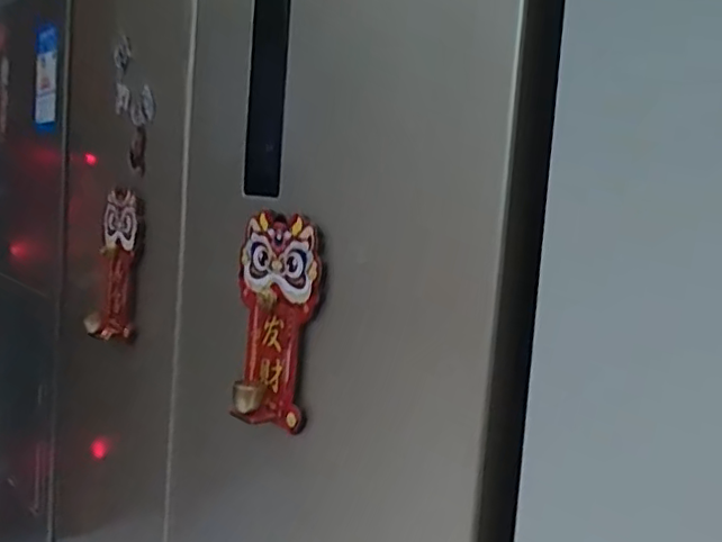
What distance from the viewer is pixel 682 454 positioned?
830 mm

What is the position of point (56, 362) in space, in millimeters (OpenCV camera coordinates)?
(-447, 135, 976)

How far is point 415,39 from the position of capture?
0.739 metres

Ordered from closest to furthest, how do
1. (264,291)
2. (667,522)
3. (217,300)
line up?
1. (264,291)
2. (217,300)
3. (667,522)

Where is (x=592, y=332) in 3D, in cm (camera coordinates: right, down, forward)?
(29.9, 7.9, 86.1)

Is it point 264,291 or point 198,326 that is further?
point 198,326

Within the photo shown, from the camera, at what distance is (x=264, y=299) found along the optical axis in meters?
0.530

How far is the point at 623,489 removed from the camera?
83.7cm

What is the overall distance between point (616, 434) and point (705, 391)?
0.394ft

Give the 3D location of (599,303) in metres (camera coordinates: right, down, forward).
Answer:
(0.309, 0.041, 0.859)

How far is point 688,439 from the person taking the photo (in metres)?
0.830

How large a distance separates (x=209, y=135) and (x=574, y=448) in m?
0.588

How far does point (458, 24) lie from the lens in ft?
2.506

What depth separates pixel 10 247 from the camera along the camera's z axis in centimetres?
125.0

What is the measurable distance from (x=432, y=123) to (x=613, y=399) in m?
0.422

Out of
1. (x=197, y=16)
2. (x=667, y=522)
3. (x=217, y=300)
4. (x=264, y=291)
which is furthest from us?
(x=667, y=522)

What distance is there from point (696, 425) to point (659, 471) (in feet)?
0.242

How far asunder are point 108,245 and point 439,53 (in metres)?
0.431

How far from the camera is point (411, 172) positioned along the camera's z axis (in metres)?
0.786

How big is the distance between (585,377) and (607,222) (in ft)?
0.664

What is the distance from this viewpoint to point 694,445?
827 mm

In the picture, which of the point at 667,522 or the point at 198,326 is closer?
the point at 198,326

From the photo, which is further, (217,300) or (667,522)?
(667,522)
